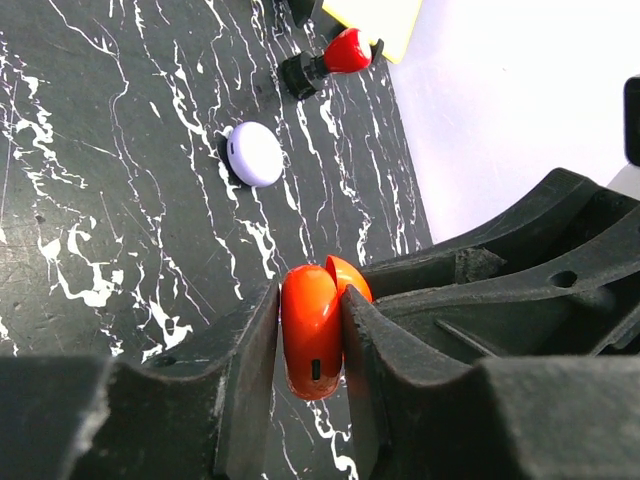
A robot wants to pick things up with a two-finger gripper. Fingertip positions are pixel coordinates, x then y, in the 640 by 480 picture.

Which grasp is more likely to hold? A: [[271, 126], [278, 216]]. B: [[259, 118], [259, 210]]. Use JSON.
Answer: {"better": "B", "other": "slips"}

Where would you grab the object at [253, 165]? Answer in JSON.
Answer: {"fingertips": [[229, 113], [266, 201]]}

